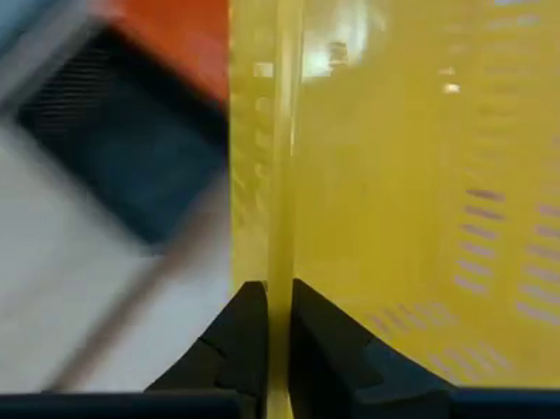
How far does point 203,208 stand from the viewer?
0.39 meters

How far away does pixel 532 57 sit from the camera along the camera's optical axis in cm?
16.5

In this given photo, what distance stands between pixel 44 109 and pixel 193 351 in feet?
1.11

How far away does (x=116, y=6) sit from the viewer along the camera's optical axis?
1.073 feet

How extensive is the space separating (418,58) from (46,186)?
1.042ft

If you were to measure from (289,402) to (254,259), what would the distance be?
3.4 cm

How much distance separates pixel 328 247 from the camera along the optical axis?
0.18 m

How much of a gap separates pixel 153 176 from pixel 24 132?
10.7 centimetres

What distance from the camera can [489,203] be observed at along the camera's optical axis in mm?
179

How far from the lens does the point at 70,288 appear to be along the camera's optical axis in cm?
35.1

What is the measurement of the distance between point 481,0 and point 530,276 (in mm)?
99

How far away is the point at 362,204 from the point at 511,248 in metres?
0.05

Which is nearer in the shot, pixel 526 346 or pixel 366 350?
pixel 366 350

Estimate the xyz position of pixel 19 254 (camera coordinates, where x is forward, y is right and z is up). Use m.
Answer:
(0.354, -0.215, -0.037)

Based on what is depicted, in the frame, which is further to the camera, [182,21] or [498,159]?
[182,21]

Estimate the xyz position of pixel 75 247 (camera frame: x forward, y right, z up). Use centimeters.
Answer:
(35.9, -16.8, -3.1)

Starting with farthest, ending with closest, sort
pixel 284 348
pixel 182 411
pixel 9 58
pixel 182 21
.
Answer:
1. pixel 9 58
2. pixel 182 21
3. pixel 284 348
4. pixel 182 411

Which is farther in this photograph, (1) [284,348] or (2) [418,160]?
(2) [418,160]

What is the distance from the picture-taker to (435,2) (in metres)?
0.17

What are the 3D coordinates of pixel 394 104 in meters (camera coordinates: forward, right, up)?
(0.176, 0.041, 0.039)

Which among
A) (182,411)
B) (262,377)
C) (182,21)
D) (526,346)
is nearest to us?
(182,411)

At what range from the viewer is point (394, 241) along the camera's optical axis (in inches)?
7.38

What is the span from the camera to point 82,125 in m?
0.37
